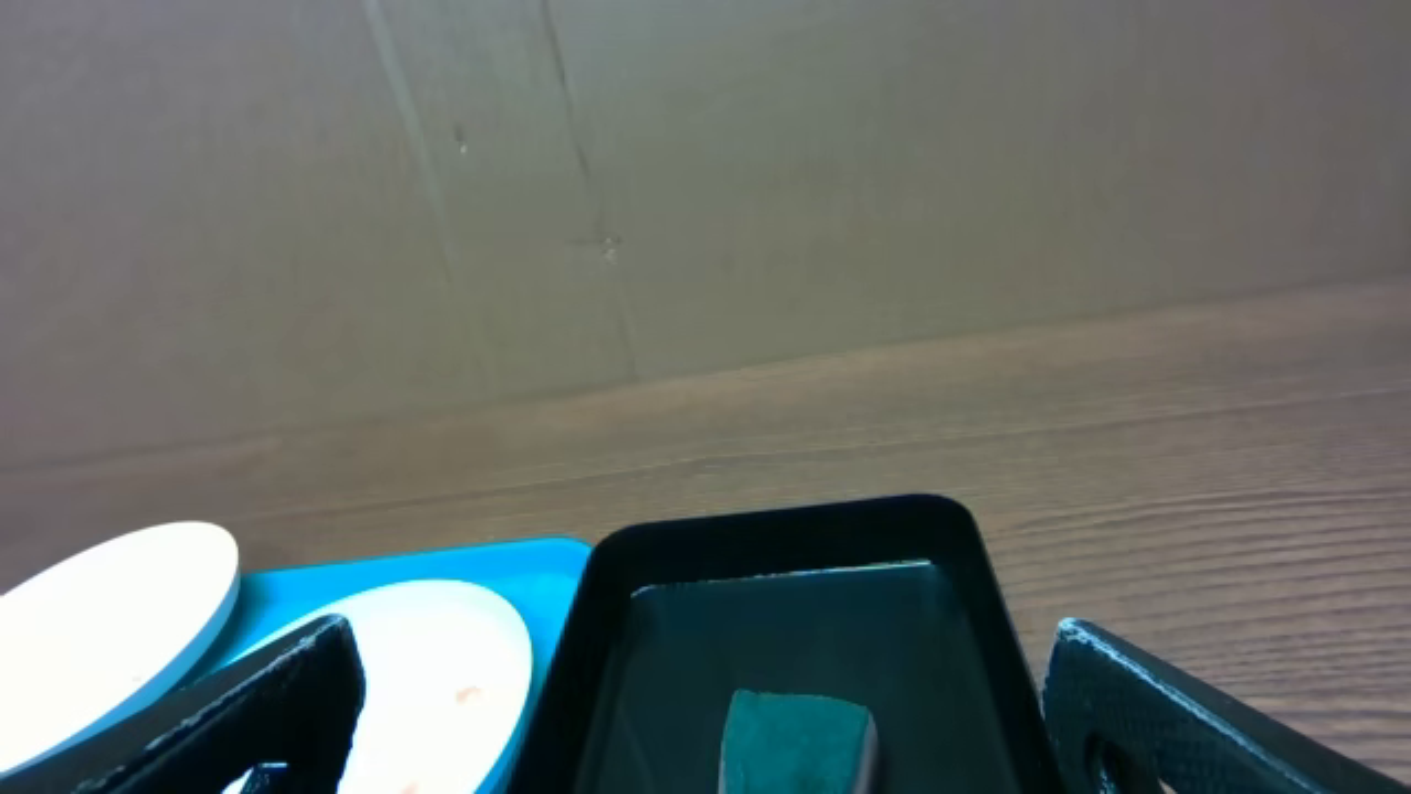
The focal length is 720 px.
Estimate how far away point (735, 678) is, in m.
0.318
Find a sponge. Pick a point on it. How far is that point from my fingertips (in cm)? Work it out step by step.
Where the fingertips would meet: at (697, 656), depth ≈ 9.5 cm
Sponge: at (796, 739), depth ≈ 25.6 cm
Forward = object depth − fingertip depth = 25.6 − 9.5 = 16.1 cm
Right of the fingertips ≈ 3.5 cm
Down from the fingertips ≈ 8.9 cm
Total distance = √(forward² + right² + down²) = √(16.1² + 3.5² + 8.9²) = 18.7 cm
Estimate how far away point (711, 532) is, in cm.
36.7
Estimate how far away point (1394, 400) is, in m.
0.398
